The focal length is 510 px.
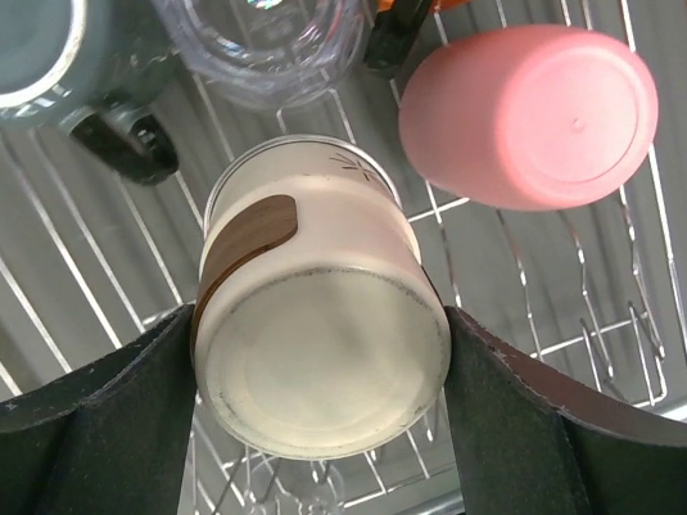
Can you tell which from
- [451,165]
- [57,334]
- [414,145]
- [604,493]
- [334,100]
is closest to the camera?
[604,493]

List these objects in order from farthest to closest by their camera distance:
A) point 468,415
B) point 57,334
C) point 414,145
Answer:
1. point 57,334
2. point 414,145
3. point 468,415

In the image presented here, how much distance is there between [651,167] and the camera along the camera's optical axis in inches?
11.72

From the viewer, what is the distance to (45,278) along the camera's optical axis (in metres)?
0.298

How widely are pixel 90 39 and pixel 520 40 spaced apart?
0.137 meters

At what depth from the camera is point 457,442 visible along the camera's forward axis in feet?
0.426

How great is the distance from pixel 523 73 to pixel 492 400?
0.098 m

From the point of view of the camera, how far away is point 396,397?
0.127 meters

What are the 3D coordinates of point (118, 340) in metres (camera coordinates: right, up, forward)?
(-0.141, -0.052, 0.313)

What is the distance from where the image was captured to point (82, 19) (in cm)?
15.4

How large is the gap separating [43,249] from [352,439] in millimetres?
247

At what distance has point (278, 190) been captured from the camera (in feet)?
0.426

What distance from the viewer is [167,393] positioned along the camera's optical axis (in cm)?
11.1

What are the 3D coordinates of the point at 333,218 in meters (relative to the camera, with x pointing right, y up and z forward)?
(-0.002, 0.009, 0.120)

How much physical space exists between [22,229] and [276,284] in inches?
9.79

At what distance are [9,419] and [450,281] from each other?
0.269 metres

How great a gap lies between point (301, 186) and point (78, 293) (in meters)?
0.233

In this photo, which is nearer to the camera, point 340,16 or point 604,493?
point 604,493

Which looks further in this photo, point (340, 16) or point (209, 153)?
point (209, 153)

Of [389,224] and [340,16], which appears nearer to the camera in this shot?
[389,224]

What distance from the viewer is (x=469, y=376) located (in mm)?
119

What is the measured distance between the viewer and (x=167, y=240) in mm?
295

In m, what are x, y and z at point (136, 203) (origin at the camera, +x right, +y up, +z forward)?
(-0.119, 0.031, 0.287)
